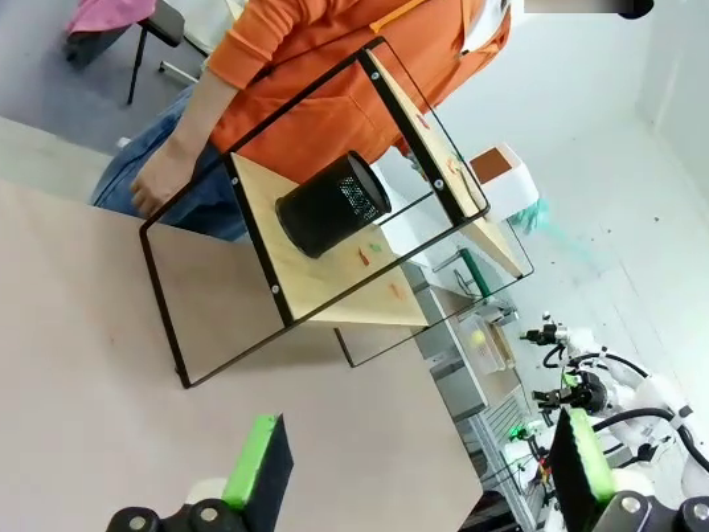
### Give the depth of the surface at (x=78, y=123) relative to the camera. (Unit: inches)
~56.8 in

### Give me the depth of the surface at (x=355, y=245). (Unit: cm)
~65.4 cm

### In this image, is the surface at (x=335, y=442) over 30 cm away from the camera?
yes

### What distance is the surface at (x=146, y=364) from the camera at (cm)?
~46.1 cm

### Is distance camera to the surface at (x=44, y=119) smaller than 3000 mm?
yes

